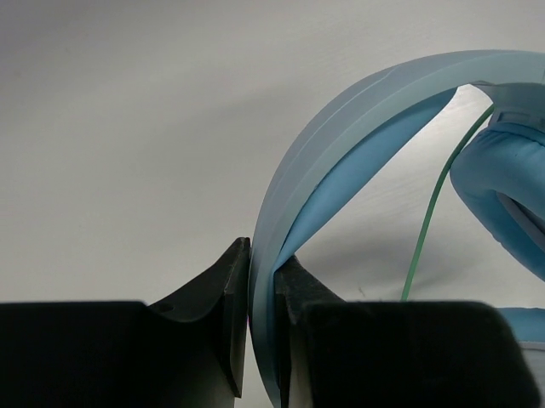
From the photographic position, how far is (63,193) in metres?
0.386

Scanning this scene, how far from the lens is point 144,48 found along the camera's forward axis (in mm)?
385

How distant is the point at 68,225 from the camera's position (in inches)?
15.02

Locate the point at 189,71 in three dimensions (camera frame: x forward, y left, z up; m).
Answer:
(0.374, 0.097, 0.155)

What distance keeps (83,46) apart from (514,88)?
1.476 feet

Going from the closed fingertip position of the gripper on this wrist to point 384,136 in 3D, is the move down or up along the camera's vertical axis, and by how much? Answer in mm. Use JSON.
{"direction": "up", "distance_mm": 40}

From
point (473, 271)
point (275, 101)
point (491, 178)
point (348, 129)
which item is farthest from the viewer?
point (275, 101)

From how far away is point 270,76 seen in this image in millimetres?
360

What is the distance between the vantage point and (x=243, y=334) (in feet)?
0.386

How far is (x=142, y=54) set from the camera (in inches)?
15.15

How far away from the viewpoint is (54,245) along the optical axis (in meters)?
0.382

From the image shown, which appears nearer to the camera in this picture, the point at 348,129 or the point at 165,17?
the point at 348,129

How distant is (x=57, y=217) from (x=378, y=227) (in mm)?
360

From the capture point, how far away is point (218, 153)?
0.362 meters

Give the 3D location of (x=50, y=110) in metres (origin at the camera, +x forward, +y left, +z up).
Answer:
(0.397, 0.270, 0.118)

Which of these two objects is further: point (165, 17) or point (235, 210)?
point (165, 17)

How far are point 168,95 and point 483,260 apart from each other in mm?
371

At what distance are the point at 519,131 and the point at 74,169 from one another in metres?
0.418

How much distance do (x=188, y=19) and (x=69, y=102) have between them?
0.568 ft

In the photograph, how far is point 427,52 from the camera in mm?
338

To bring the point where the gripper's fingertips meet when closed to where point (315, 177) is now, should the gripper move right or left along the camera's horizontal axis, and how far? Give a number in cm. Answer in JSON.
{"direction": "right", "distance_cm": 1.8}

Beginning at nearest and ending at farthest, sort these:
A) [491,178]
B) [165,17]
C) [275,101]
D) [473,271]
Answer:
[491,178]
[473,271]
[275,101]
[165,17]

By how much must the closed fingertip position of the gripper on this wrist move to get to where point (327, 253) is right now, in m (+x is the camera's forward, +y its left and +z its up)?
(0.187, -0.059, -0.029)

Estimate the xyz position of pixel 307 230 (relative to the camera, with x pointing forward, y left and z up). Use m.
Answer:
(0.113, -0.011, -0.007)

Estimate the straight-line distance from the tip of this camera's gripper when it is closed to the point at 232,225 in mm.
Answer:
207

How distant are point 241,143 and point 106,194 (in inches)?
6.52

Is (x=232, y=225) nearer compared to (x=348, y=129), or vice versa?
(x=348, y=129)
